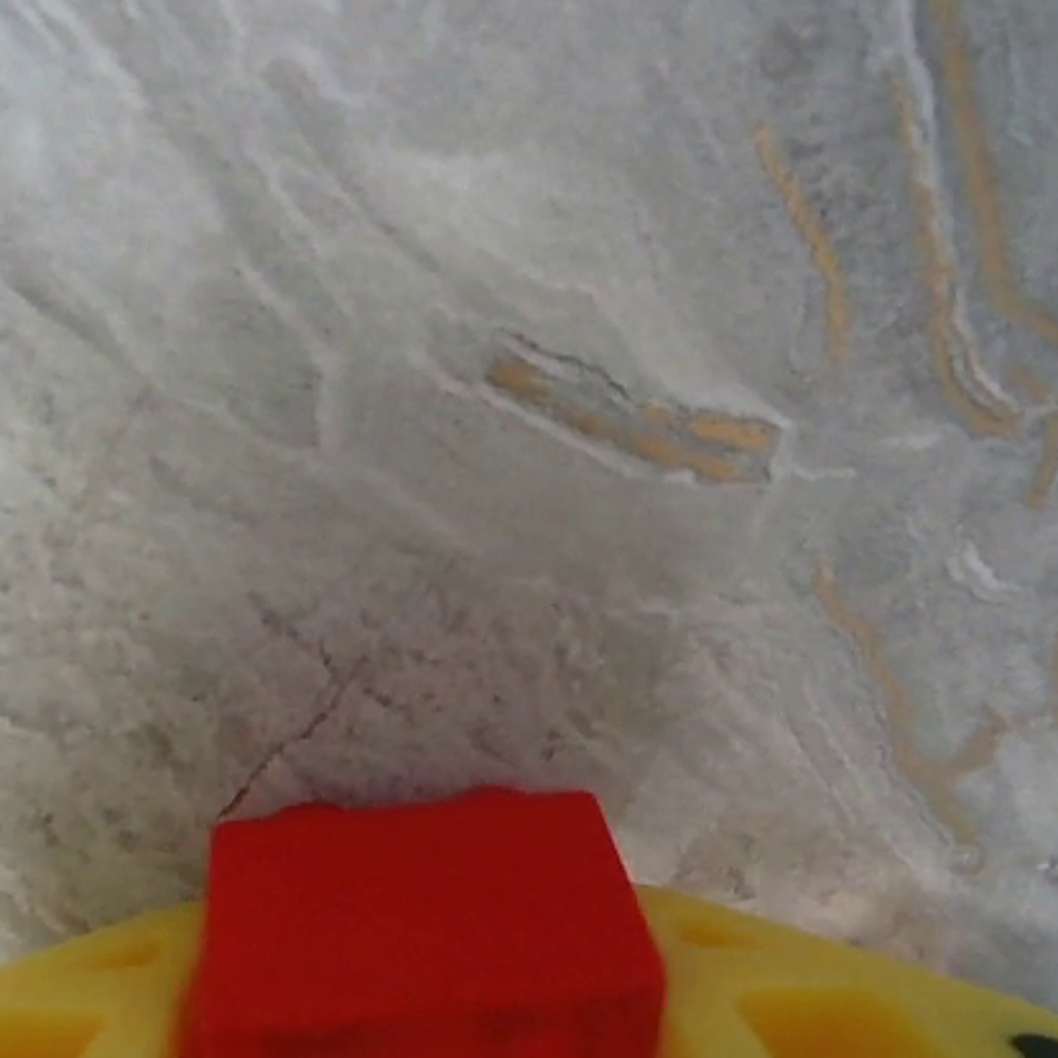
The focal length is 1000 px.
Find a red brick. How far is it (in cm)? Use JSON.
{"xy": [429, 954], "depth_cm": 7.2}
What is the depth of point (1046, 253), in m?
0.07
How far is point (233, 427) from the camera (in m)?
0.07
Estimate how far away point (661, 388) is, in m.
0.07
